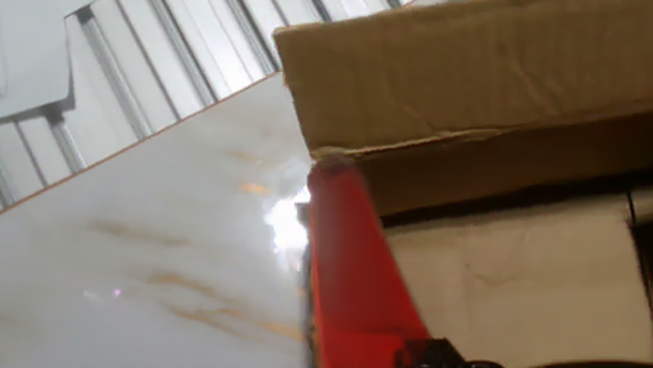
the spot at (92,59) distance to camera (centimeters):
42
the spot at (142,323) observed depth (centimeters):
39
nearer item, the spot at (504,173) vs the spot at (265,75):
spot at (504,173)
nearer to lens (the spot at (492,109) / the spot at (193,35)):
spot at (492,109)
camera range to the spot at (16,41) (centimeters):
42
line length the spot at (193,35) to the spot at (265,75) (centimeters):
5
